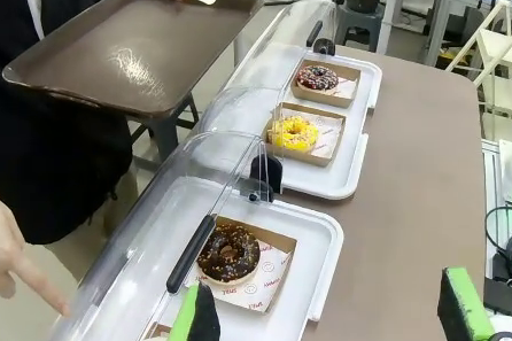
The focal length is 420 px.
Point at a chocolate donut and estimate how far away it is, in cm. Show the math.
Position in the image: (227, 261)
Opposite edges: (215, 281), (246, 230)
Size in the image = √((246 - 215)² + (281 - 230)²) = 60 px
Real size ≈ 8.8 cm
Distance = focal length × real size / size in the image = 420 × 8.8 / 60 = 61.6 cm
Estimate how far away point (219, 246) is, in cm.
59.4
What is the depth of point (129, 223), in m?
0.615
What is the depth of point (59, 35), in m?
0.534
